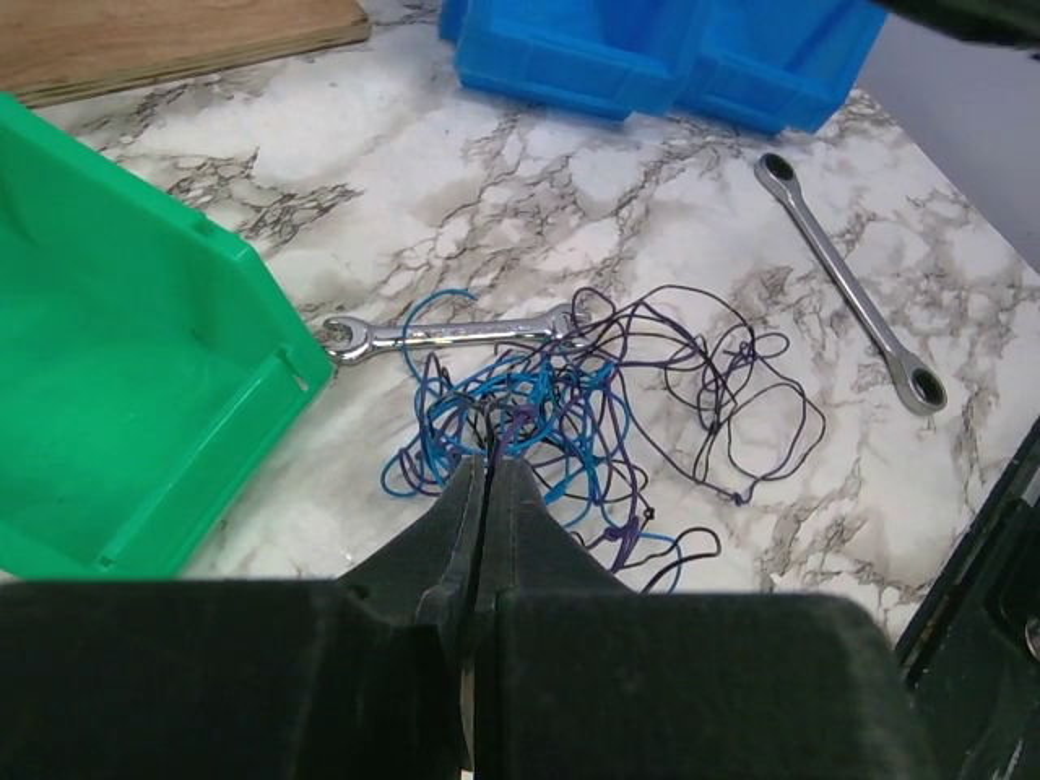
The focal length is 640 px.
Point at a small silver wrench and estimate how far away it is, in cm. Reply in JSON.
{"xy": [366, 340], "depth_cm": 30.9}
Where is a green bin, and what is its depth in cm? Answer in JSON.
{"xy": [160, 358], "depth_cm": 26.8}
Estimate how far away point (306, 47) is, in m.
0.38
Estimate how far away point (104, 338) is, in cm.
26.4
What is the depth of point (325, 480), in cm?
27.7
